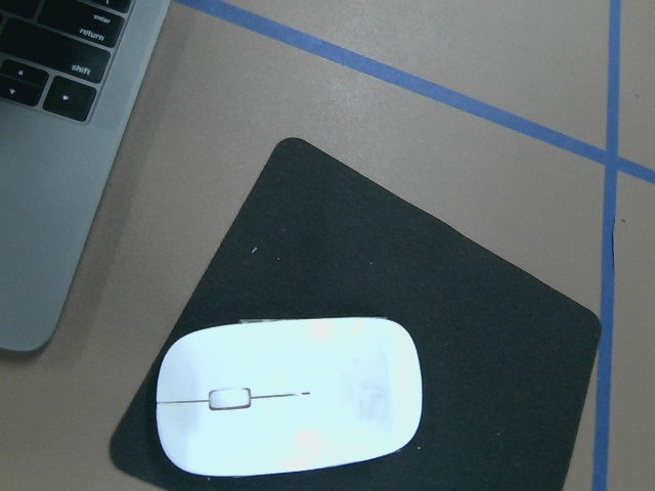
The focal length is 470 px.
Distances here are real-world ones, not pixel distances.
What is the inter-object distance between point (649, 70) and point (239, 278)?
315mm

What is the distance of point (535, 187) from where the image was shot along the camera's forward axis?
275 mm

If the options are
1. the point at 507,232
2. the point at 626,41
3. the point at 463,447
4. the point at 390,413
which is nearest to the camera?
the point at 390,413

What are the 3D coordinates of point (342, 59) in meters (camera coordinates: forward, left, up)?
(0.251, -0.008, 0.099)

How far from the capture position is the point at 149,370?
0.19 meters

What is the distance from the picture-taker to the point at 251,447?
0.19m

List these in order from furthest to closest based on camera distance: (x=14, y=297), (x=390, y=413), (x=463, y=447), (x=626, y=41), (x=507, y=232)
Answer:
(x=626, y=41), (x=507, y=232), (x=463, y=447), (x=390, y=413), (x=14, y=297)

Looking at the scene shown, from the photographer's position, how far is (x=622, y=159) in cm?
30.1

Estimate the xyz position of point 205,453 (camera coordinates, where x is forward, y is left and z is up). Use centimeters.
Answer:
(18.6, 4.8, -8.1)

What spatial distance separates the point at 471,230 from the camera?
0.837ft

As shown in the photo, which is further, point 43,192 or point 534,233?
point 534,233

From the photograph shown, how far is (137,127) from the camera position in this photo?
212 mm

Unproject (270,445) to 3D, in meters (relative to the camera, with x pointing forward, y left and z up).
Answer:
(0.193, 0.023, -0.081)

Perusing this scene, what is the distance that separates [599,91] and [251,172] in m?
0.24

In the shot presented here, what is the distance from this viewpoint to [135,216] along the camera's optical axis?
0.670ft

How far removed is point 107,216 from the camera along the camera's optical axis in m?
0.20

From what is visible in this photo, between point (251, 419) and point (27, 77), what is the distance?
0.17 metres

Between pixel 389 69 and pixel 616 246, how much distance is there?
17.2cm

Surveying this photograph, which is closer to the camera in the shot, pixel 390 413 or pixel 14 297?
pixel 14 297

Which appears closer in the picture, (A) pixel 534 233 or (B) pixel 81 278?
(B) pixel 81 278

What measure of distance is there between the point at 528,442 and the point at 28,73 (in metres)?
0.29

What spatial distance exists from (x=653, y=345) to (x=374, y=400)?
0.613ft

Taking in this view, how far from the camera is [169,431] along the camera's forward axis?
0.607 ft
